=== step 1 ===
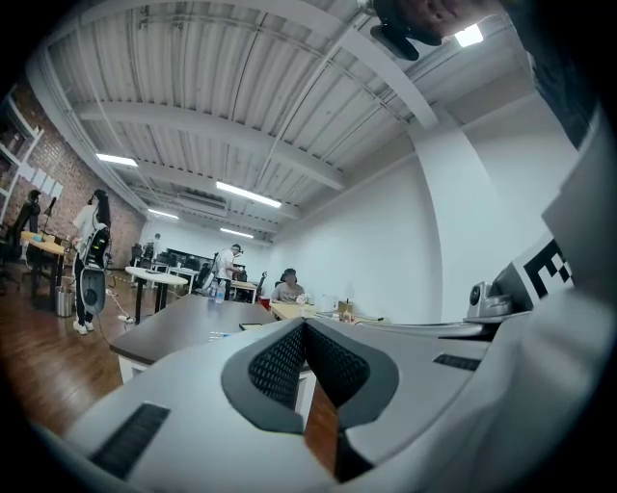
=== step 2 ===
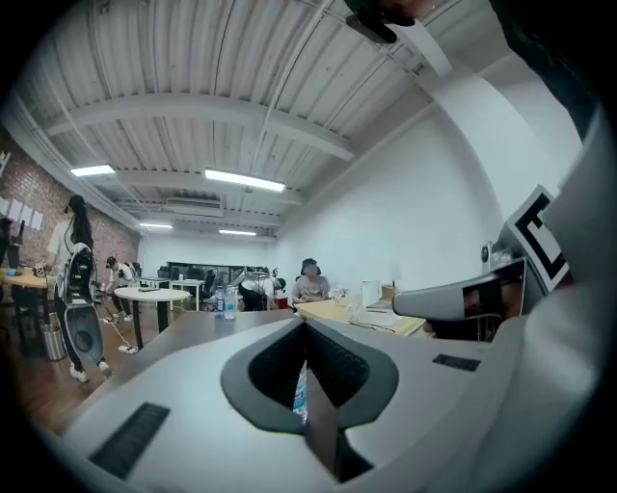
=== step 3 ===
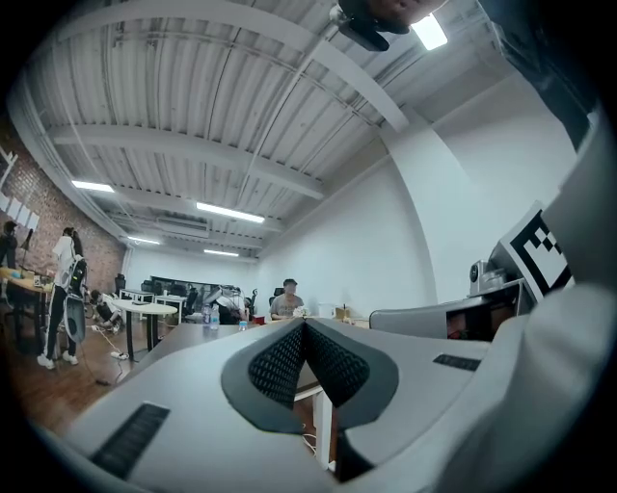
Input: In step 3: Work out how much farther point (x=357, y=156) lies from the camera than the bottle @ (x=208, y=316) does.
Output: roughly 3.2ft
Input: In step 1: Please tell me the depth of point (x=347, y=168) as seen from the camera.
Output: roughly 8.2ft
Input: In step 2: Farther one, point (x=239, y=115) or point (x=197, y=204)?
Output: point (x=197, y=204)
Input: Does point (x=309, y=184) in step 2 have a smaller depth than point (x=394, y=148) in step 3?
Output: no
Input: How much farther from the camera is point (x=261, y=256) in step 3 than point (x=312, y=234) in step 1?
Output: 7.0ft
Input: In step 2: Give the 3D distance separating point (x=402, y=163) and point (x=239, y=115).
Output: roughly 6.7ft
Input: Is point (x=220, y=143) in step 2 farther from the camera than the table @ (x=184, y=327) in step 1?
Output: yes
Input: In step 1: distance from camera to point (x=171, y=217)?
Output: roughly 13.8ft
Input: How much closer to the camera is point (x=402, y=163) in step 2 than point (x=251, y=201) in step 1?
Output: 5.0ft
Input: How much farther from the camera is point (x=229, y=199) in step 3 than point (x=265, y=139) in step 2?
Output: 3.2ft
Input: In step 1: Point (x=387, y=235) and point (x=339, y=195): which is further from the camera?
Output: point (x=339, y=195)
